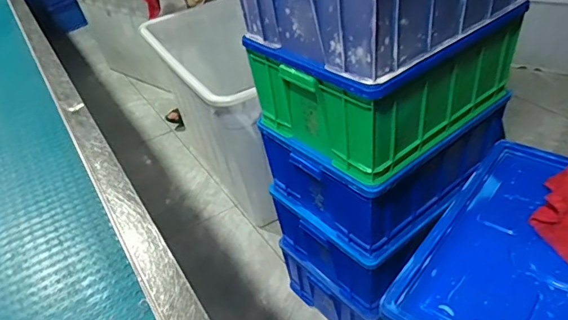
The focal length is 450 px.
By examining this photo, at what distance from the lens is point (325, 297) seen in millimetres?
1398

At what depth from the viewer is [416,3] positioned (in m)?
0.803

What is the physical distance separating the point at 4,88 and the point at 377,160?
994mm

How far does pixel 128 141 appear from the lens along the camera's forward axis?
102.70 inches

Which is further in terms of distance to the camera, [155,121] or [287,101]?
[155,121]

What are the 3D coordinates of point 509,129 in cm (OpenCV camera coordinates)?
(106.9, -14.3, 215.2)

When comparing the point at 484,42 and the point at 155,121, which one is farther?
the point at 155,121

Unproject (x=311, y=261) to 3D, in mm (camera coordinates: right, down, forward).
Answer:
(83, 310, 1380)

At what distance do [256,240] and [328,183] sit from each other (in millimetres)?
852

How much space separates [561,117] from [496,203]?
1.709 meters

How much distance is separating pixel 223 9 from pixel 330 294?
5.279 ft

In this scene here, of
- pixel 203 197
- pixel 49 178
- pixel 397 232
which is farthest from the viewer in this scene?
pixel 203 197

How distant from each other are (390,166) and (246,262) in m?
0.966

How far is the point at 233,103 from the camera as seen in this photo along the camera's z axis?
57.62 inches

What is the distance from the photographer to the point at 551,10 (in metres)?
2.362

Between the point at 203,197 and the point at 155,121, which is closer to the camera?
the point at 203,197

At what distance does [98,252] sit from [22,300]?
0.119 m

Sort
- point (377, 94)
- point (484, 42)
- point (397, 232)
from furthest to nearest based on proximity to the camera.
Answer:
point (397, 232), point (484, 42), point (377, 94)

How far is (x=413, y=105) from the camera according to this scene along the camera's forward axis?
0.933m

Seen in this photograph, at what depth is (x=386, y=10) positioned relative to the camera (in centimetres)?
74.6

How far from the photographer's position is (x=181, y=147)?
248.9 centimetres

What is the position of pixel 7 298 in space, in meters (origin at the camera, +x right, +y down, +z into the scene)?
(-0.410, 0.205, 0.670)

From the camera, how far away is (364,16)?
29.14 inches
